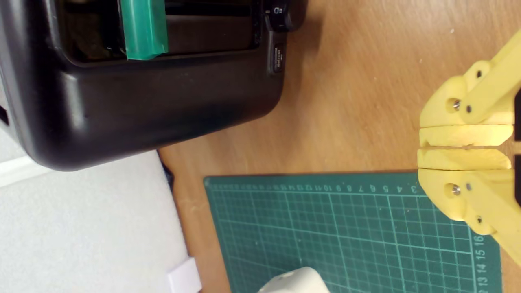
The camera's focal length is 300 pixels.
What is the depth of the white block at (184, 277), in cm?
65.0
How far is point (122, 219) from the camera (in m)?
0.595
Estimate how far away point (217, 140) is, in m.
0.529
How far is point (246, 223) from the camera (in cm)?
52.7
